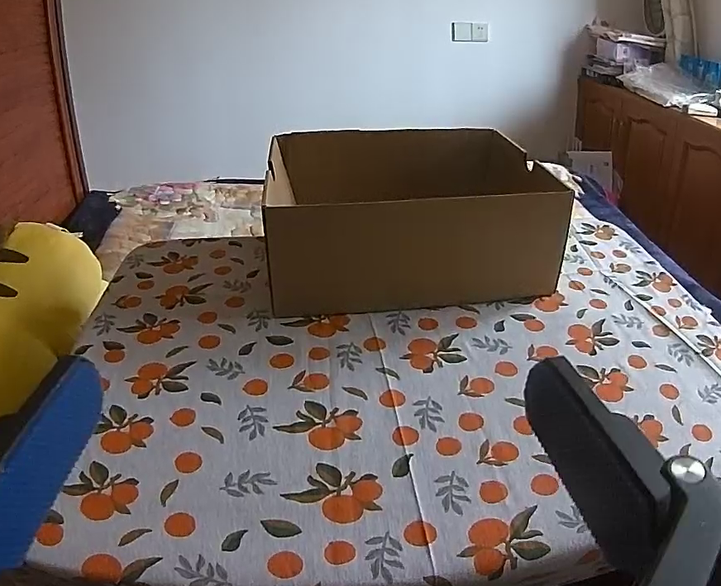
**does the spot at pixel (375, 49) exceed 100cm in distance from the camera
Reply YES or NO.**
YES

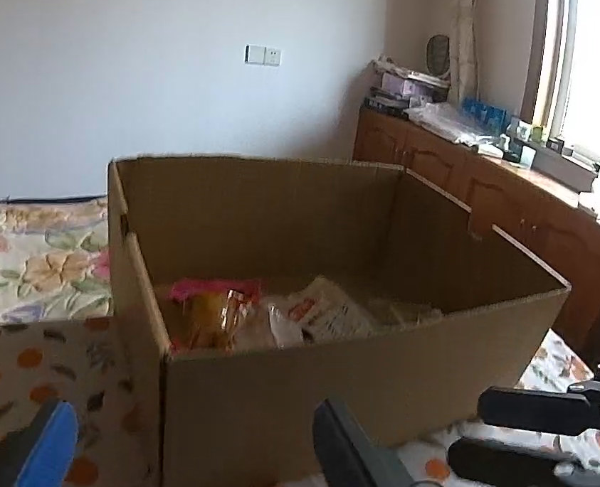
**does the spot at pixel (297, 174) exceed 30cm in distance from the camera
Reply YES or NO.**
YES

